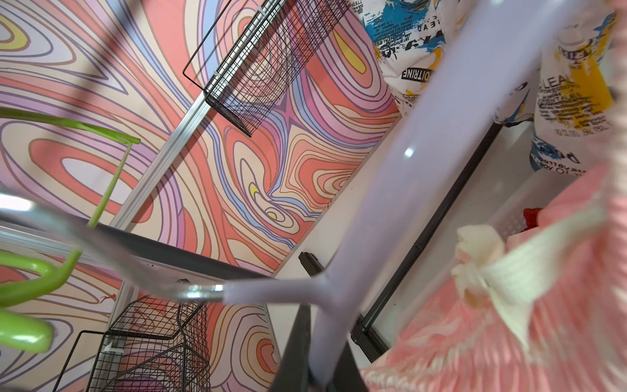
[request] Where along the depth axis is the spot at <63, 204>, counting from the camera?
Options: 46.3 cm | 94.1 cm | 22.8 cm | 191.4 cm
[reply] 46.3 cm
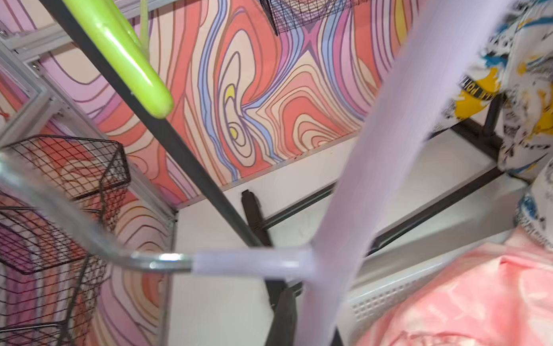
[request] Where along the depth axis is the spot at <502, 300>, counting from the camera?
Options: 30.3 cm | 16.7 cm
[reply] 30.3 cm
